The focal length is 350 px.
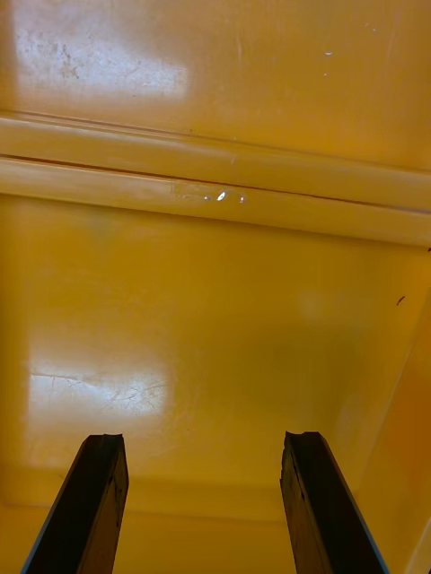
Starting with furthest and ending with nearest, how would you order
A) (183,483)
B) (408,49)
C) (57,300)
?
(183,483) → (57,300) → (408,49)

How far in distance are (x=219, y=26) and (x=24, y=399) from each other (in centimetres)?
27.7

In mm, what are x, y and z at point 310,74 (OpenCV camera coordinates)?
(58, -114, 195)

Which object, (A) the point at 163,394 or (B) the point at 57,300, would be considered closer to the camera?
(B) the point at 57,300

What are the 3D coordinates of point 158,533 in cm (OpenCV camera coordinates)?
(-4.1, 21.6, 29.6)

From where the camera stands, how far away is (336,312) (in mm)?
243

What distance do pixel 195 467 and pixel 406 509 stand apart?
15.5 cm

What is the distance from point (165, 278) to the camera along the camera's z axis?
0.232 meters

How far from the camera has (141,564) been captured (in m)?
0.279

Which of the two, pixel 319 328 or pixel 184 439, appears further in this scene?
pixel 184 439

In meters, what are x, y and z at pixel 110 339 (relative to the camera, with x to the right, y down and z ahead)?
(-0.067, 0.043, 0.246)

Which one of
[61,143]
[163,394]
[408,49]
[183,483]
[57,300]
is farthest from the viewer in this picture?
[183,483]

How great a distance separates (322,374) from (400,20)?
222mm

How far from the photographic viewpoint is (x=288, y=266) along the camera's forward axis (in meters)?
0.231

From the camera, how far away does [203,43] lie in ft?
0.620

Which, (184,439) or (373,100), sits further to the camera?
(184,439)

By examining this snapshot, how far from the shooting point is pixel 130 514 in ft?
0.991

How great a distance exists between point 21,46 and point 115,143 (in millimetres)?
102

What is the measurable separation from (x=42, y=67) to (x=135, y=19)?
0.186ft

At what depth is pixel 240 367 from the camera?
256mm

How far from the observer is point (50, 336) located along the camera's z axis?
244 mm

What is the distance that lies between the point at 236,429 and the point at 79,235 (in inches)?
7.30

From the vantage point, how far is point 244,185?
0.151 metres
